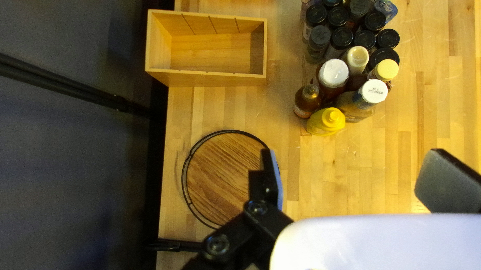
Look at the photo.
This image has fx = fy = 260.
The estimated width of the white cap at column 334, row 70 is 0.05 m.
